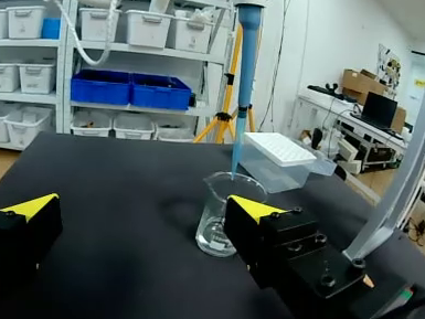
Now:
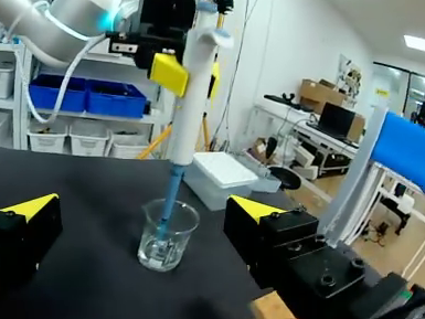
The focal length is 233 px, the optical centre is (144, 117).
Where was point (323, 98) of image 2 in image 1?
[366, 88]
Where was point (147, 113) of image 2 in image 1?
[192, 105]
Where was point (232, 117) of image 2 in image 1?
[276, 109]
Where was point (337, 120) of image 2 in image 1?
[380, 111]
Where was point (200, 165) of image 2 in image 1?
[256, 143]
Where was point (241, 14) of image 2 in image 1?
[280, 3]
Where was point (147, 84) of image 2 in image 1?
[191, 76]
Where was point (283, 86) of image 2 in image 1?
[325, 77]
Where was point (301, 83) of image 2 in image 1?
[343, 73]
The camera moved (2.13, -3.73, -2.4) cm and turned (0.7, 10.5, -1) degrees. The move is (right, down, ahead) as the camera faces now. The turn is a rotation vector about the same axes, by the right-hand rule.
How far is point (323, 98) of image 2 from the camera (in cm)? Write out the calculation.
Same point in image 1: (366, 88)
Lens distortion: too large to triangulate
Depth by eye: about 253.5 cm
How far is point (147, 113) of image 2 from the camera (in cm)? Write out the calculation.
Same point in image 1: (192, 105)
Lens distortion: small
Without the rotation = (192, 105) rotated by (-0.7, -10.5, 1) degrees = (149, 109)
Shift in y = 109 - 113 = -4 px, too small to triangulate
Depth by eye: about 186.2 cm
